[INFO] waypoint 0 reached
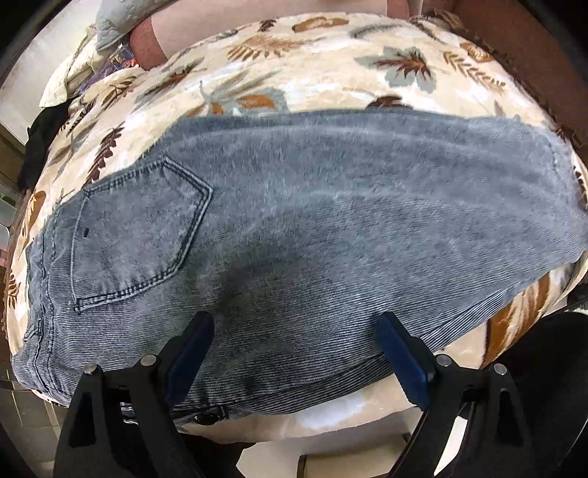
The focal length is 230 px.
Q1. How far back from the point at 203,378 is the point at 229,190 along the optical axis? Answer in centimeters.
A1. It's 4.7 cm farther away.

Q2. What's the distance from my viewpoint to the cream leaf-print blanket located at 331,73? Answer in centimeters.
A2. Approximately 20.6 cm.

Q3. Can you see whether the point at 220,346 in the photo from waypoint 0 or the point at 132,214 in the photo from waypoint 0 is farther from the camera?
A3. The point at 132,214 in the photo from waypoint 0 is farther.

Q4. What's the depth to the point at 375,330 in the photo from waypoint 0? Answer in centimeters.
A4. 10.5 cm or so.

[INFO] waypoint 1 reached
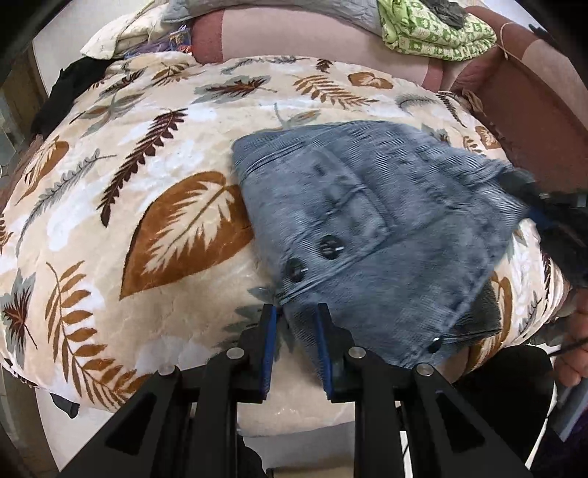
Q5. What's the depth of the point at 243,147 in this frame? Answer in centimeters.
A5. About 20.9 cm from the camera.

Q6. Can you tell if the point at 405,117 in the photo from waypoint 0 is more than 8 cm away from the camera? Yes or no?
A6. Yes.

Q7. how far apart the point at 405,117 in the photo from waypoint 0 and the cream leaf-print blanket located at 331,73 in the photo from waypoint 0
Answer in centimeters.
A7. I'd say 12.2 cm.

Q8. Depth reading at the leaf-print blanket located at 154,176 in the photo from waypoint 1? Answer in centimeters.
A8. 21.5 cm or so.

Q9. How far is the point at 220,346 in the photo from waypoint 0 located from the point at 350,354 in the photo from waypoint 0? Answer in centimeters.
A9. approx 6.7 cm

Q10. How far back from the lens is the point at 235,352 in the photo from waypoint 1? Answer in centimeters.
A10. It's 7.5 cm away.

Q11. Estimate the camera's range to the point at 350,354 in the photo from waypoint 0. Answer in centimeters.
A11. The point at 350,354 in the photo from waypoint 0 sits about 10.1 cm away.

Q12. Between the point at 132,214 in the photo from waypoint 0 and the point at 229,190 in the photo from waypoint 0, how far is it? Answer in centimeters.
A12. Approximately 8.4 cm.

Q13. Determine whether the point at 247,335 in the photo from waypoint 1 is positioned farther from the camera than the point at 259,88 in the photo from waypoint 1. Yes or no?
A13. No.

